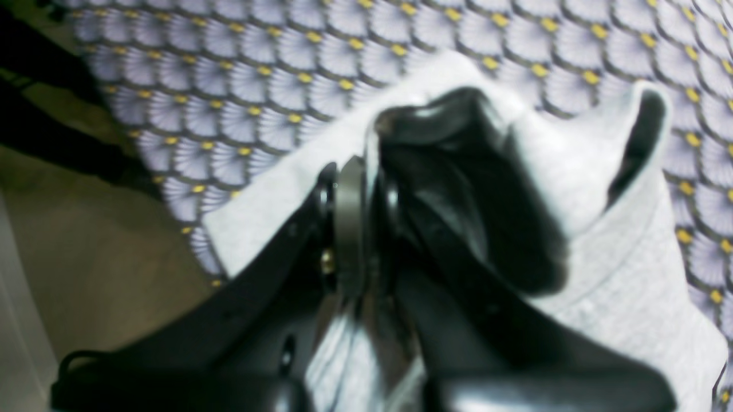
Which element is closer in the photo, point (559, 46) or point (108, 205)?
point (559, 46)

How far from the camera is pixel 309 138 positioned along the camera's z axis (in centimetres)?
19.1

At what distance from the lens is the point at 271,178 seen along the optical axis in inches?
7.56

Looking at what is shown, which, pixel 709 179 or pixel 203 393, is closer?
pixel 203 393

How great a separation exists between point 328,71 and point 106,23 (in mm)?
167

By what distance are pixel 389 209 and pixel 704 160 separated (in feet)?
0.61

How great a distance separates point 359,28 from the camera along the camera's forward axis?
194mm

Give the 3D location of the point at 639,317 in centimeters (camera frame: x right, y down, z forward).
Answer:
(12.7, 5.2, 14.6)

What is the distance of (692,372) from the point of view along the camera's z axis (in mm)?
143

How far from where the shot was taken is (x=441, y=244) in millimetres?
76

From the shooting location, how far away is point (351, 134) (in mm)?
188

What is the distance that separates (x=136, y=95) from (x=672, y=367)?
33.8cm

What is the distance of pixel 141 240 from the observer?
881 millimetres

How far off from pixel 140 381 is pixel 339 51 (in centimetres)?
19.7

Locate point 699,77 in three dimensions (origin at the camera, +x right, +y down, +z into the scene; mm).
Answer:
(178, -69, 165)

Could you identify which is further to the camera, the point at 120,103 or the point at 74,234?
the point at 74,234

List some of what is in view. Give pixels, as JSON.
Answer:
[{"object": "shirt", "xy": [602, 275]}]

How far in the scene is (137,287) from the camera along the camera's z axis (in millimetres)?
873
